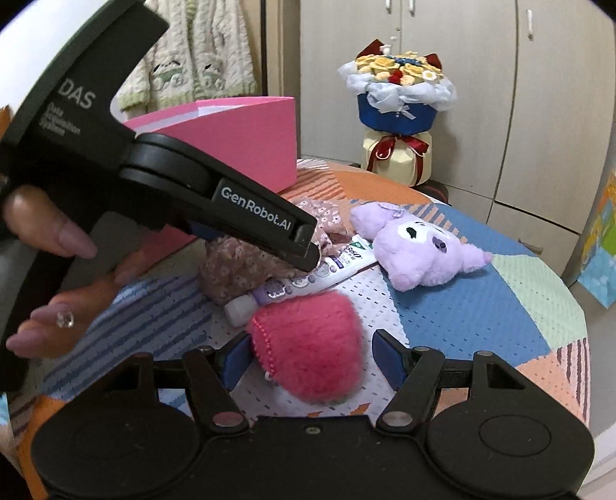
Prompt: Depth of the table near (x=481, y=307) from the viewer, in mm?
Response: Approximately 191 millimetres.

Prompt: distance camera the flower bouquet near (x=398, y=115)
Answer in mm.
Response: That's 553 millimetres.

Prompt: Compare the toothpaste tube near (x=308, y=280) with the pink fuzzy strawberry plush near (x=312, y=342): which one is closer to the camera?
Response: The pink fuzzy strawberry plush, it seems.

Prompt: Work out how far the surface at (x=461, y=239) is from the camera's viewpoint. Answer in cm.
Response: Close to 27.3 centimetres.

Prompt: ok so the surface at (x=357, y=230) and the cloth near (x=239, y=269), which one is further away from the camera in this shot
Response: The surface at (x=357, y=230) is further away.

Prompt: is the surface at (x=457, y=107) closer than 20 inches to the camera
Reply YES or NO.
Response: NO.

